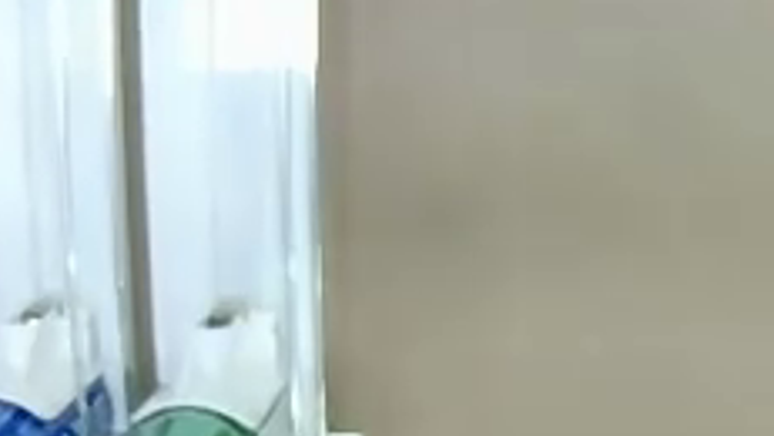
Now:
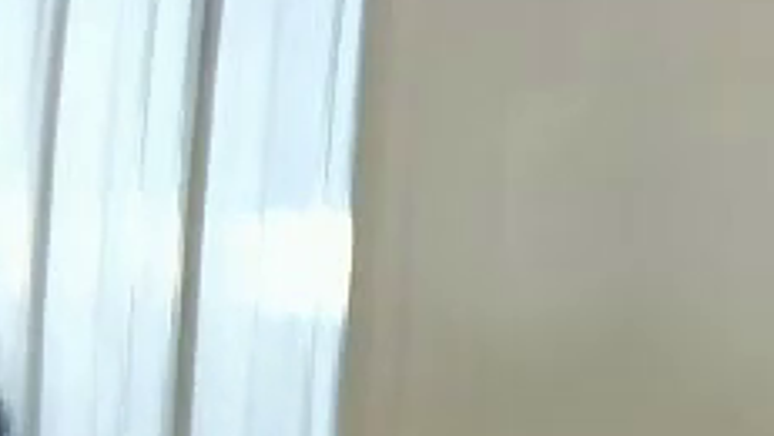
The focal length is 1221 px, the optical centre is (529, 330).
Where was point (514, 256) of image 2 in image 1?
[507, 31]
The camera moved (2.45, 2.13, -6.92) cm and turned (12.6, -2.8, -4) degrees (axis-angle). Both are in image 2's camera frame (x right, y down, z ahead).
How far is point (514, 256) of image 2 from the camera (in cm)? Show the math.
In image 1: (507, 31)
Lens distortion: small
Without the rotation = (507, 31) rotated by (-12.6, 2.8, 4) degrees = (578, 306)
Shift in x = 578 − 514 = 64 px
Pixels from centre = 578 − 529 = 49 px
Depth = (focal length × move right − pixels from centre × move ahead) / shift = (1221 × 2.45 − 49 × (-6.92)) / 64 = (2991.45 − (-339.08)) / 64 = 3330.53 / 64 = 52.0 cm
